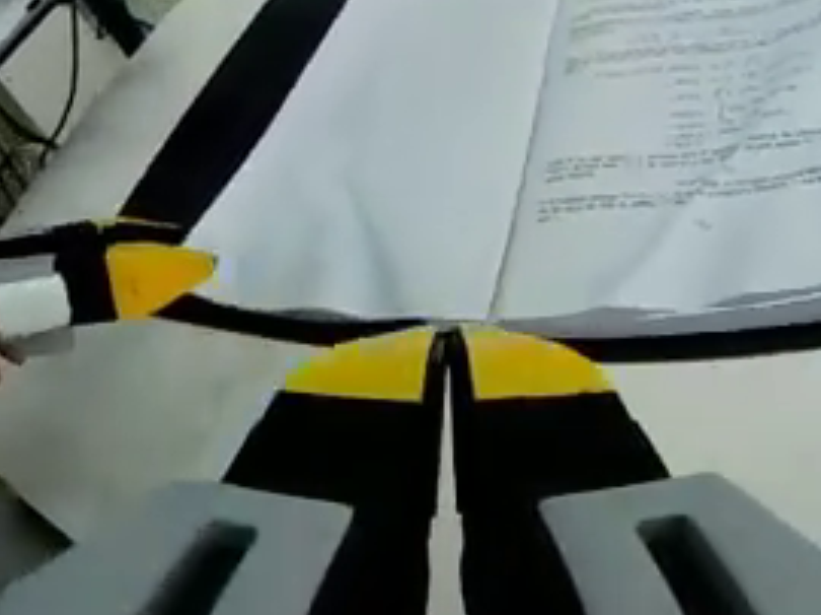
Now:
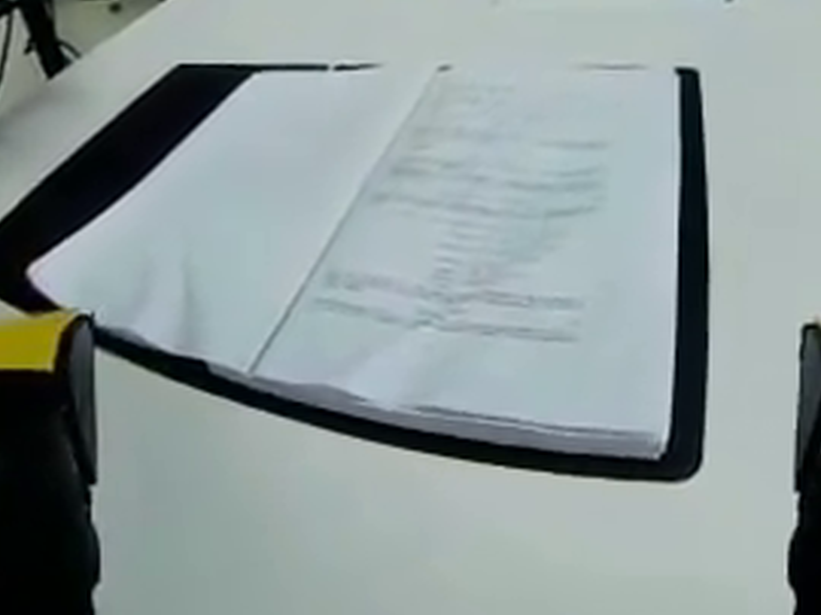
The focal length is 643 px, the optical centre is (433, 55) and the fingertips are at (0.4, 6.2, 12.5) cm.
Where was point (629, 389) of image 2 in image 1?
out of view
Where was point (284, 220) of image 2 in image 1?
[464, 121]
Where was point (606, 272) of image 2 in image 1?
out of view
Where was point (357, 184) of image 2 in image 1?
[540, 57]
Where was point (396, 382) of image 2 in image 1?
[686, 277]
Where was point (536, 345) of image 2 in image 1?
out of view
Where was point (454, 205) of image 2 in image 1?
[665, 50]
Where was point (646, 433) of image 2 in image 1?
out of view
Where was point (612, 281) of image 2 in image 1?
out of view
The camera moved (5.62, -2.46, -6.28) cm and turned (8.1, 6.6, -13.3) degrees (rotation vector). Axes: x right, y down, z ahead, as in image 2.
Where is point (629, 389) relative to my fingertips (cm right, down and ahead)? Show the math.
Same point in image 1: out of view, so can't triangulate
Depth by eye ≈ 22.3 cm
Right of the camera ≈ 7.8 cm
Down from the camera ≈ 13.3 cm
From the fingertips = (right, down, depth) - fingertips = (7.8, 13.3, 22.3) - (0.4, 6.2, 12.5) = (7.4, 7.1, 9.8) cm
Between the fingers? no
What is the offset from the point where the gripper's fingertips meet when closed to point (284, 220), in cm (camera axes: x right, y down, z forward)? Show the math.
Same point in image 1: (464, 121)
Lens distortion: too large to triangulate
Depth by eye ≈ 36.7 cm
Right of the camera ≈ -8.9 cm
Down from the camera ≈ 9.8 cm
From the fingertips = (right, down, depth) - fingertips = (-8.9, 9.8, 36.7) - (0.4, 6.2, 12.5) = (-9.3, 3.6, 24.2) cm
Between the fingers? no
